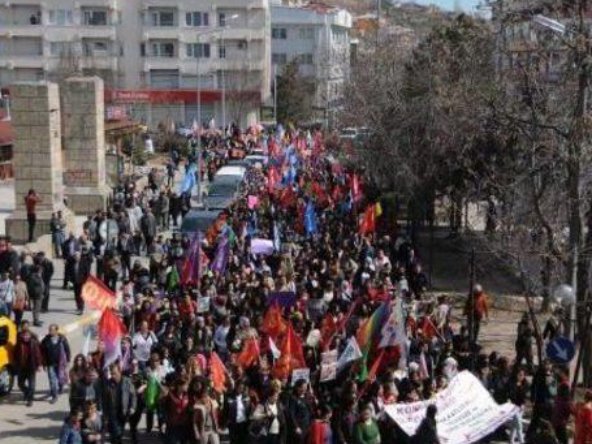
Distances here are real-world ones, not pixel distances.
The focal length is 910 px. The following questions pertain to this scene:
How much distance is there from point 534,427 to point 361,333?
124 inches

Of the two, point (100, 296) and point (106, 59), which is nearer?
point (100, 296)

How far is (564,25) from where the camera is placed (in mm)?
15804

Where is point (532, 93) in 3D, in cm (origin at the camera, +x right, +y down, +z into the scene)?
(447, -243, 1708)

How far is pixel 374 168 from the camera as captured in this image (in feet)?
113

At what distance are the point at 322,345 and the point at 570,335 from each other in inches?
199

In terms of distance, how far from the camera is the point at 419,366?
1445 cm

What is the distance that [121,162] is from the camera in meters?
46.8

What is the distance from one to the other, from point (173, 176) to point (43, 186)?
14507mm

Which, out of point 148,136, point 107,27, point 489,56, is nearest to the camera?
point 489,56

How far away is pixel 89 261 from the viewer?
21945mm

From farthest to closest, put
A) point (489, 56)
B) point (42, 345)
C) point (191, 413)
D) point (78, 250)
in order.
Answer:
point (489, 56), point (78, 250), point (42, 345), point (191, 413)

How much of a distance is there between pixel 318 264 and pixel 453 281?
337 inches

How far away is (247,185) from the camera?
37.9 m

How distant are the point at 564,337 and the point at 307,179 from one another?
2363 centimetres

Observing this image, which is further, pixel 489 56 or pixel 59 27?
pixel 59 27

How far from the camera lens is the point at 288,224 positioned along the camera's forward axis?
2920cm

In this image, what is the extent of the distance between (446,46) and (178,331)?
811 inches

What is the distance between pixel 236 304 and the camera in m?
18.6

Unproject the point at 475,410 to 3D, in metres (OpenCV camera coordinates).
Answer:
(2.62, 2.75, 13.18)

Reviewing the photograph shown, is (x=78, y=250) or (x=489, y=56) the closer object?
(x=78, y=250)

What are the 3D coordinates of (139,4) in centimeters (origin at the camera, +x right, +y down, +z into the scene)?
(-1334, -1857, 7748)

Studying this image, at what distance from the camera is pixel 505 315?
2401 centimetres
